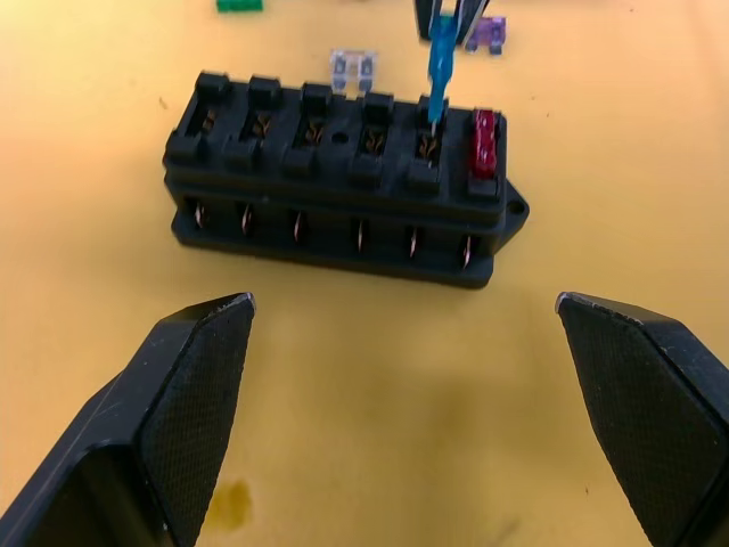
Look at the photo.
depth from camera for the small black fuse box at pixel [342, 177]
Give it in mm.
116 mm.
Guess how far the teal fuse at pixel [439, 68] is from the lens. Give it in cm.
9.7 cm.
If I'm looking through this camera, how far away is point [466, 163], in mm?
118 mm.
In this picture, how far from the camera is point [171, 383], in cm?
6.3 cm.
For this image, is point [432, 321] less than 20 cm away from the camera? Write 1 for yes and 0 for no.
1
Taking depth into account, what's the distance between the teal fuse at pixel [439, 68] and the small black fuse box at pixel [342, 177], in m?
0.035 m.
